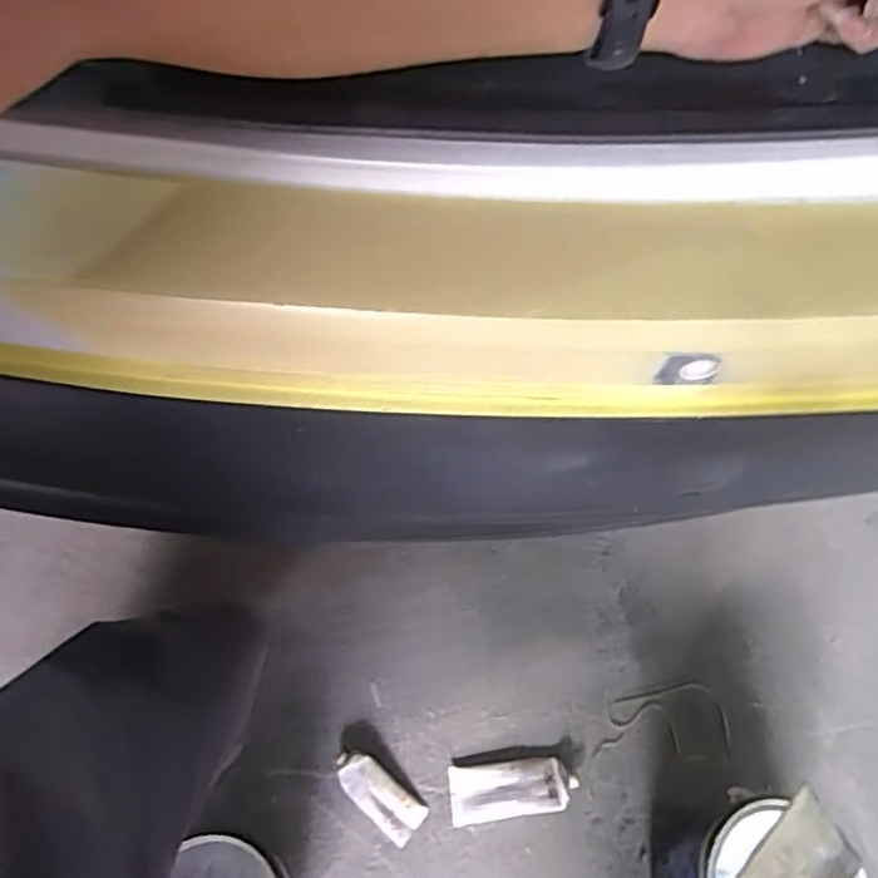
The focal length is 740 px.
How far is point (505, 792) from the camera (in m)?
0.81
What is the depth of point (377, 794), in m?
0.81
